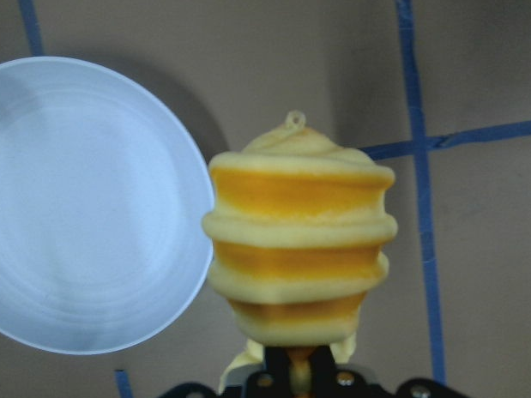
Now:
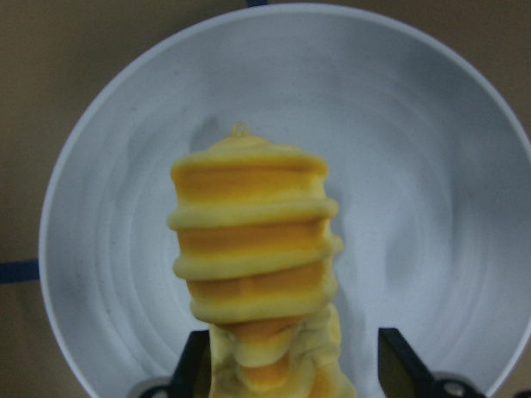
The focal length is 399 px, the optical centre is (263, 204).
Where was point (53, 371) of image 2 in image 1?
out of view
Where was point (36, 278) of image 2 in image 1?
out of view
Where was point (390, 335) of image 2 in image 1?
on the gripper
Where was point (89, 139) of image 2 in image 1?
out of view
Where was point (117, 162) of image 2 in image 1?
out of view
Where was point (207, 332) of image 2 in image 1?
on the gripper
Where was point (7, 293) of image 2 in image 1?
out of view
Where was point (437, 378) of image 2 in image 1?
on the gripper
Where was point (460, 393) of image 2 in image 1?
on the gripper
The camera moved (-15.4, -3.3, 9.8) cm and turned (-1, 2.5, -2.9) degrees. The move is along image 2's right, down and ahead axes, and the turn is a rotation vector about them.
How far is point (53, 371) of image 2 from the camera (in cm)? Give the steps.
Match in image 1: out of view, so can't triangulate
Estimated depth ≈ 19.4 cm
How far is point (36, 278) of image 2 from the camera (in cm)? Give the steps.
Match in image 1: out of view, so can't triangulate
Estimated depth ≈ 18.4 cm
